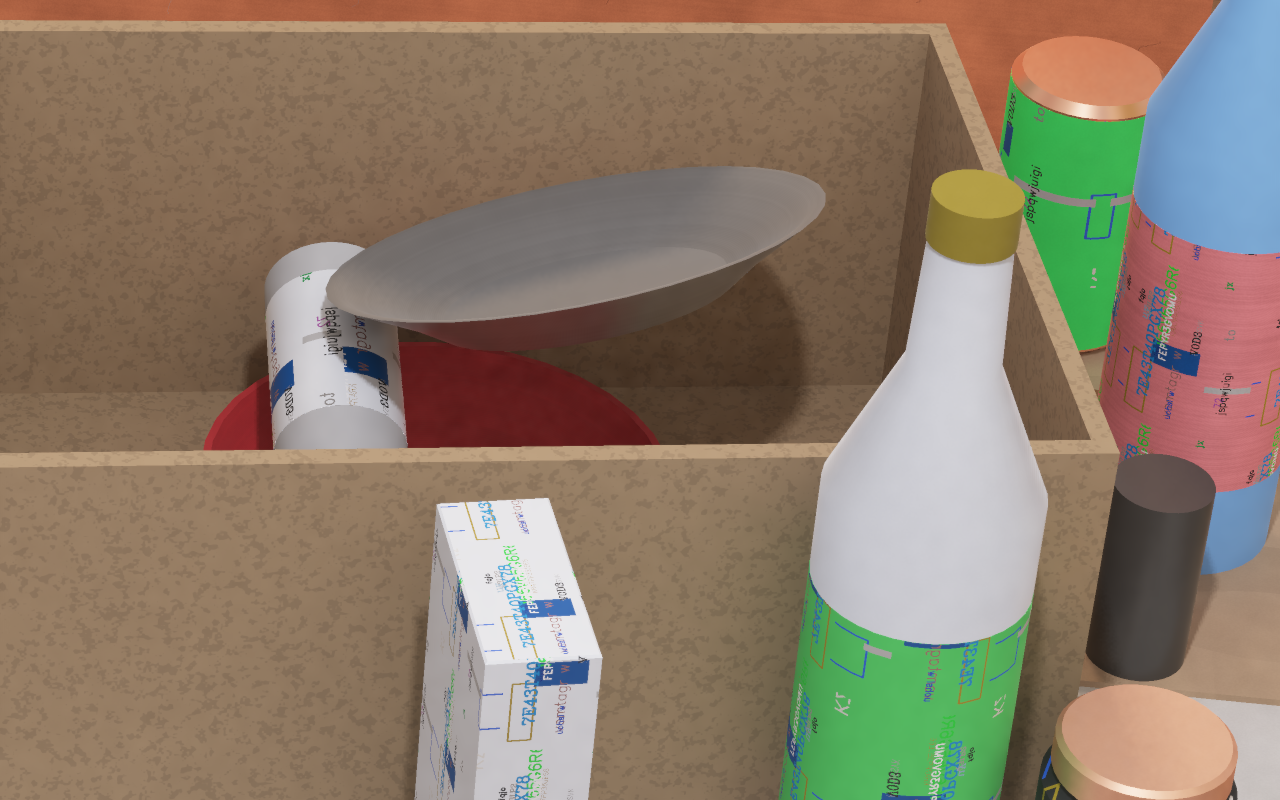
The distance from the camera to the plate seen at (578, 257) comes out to 1.77 m.
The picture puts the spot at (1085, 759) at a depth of 1.55 m.
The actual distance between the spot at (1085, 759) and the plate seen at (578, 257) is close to 0.33 m.
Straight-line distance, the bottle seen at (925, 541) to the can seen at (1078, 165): 0.43 m.
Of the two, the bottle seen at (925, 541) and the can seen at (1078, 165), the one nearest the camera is the bottle.
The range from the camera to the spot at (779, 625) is 1.60 m.
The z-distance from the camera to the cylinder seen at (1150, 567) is 1.73 m.
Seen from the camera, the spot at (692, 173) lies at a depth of 1.79 m.
